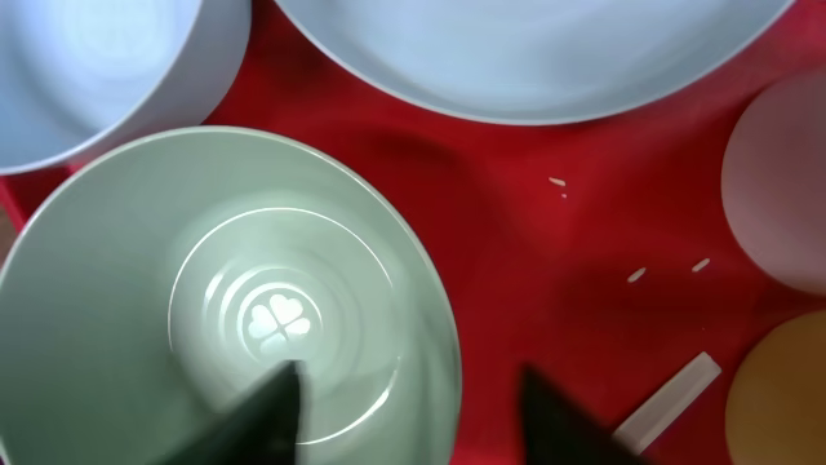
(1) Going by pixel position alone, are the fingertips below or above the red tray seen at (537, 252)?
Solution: below
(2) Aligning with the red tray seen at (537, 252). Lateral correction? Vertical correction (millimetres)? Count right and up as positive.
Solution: 44, 2
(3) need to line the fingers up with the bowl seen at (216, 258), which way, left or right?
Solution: left
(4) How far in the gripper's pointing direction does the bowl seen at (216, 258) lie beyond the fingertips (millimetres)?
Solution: 61
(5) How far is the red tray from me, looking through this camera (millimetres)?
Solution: 145
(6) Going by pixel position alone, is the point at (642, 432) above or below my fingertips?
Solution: below
